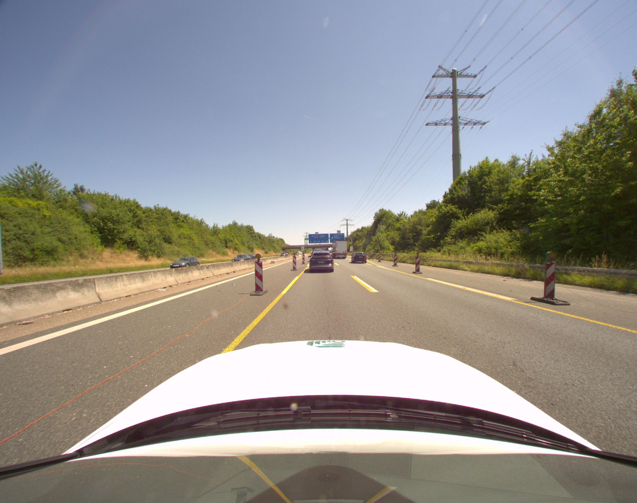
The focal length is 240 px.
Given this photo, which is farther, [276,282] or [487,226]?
[487,226]

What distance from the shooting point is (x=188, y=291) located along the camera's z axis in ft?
31.3

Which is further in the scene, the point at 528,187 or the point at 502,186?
the point at 502,186

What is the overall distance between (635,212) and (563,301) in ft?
38.0

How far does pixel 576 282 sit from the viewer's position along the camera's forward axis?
34.0 feet

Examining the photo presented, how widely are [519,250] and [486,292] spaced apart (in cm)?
1304

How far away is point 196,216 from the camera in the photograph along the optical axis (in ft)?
209

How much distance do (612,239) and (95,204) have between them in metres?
54.3

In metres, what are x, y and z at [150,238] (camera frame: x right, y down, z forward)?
(-30.84, -2.05, 42.49)

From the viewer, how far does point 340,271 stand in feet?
60.2

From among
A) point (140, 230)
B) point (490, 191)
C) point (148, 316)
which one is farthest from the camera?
point (140, 230)

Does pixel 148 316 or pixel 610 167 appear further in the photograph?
pixel 610 167

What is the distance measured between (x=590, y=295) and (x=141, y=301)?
14.7m

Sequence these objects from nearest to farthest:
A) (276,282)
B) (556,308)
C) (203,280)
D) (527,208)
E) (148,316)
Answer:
(148,316) < (556,308) < (276,282) < (203,280) < (527,208)

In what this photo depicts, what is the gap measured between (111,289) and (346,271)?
13.8 metres

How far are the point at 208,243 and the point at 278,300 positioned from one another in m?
63.6

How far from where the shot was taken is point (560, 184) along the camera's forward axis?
14.7m

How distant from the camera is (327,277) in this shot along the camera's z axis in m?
14.1

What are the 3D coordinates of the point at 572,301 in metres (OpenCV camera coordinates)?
(7.36, 1.50, 7.03)

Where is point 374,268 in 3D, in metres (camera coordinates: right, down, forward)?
(4.72, 1.62, 21.91)

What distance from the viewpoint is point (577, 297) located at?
7.64m

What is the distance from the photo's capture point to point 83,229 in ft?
107

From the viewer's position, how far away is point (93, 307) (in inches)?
271
